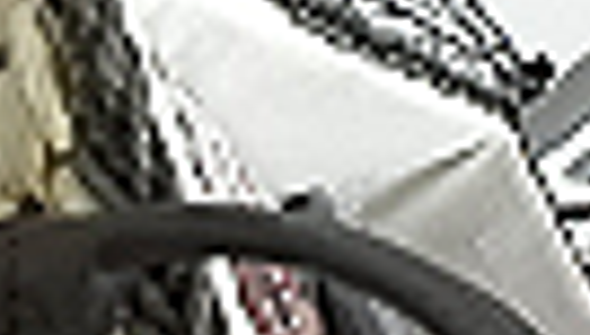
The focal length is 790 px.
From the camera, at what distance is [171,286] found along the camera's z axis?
0.447 feet

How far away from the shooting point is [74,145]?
0.148 meters

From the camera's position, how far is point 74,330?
0.131 metres

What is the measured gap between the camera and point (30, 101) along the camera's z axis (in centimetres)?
14.9

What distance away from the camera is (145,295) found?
0.441ft

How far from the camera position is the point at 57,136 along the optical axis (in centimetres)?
14.8

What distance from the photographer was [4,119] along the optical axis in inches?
5.92

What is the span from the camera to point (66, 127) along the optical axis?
0.149 metres

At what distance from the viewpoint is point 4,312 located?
135mm
